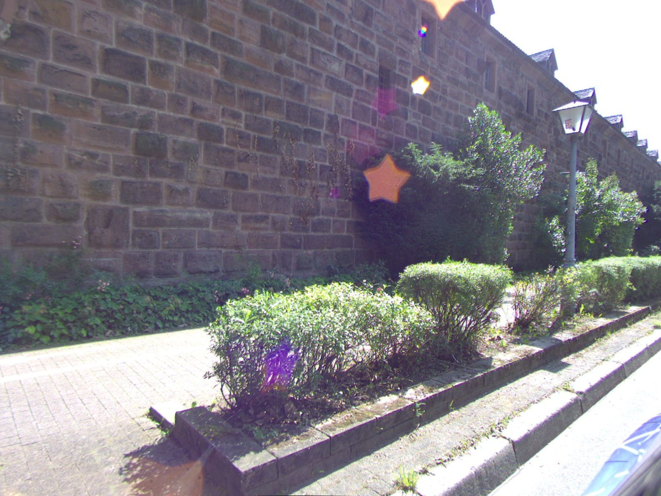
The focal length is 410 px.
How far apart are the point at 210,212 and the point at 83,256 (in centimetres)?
234

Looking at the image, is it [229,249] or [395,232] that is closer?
[229,249]

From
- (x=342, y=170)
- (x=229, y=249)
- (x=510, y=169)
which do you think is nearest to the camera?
(x=229, y=249)

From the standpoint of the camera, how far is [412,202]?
10.5 m

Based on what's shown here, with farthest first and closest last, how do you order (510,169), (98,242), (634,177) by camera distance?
(634,177) > (510,169) > (98,242)

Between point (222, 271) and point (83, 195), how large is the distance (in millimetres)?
2772

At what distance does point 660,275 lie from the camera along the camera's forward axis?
974cm

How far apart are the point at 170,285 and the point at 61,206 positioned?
2088 mm

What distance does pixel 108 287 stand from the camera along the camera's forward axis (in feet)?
18.3

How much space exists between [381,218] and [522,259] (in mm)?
10762

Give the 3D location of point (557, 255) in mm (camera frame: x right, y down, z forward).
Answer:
(9169, 286, 17269)

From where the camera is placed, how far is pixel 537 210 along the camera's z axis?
63.5 ft

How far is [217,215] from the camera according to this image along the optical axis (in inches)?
309

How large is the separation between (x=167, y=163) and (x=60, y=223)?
199 centimetres

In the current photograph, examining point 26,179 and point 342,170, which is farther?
point 342,170

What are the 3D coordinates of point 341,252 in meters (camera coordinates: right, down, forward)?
(0.27, 0.10, 10.28)

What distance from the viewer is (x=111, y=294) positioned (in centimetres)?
556

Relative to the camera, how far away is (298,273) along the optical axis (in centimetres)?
935

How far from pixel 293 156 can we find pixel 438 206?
397cm

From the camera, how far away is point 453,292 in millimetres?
4071

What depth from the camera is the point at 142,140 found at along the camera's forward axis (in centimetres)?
666

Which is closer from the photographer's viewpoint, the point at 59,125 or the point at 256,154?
the point at 59,125

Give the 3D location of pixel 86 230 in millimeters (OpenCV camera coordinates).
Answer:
(-3844, -259, 6219)
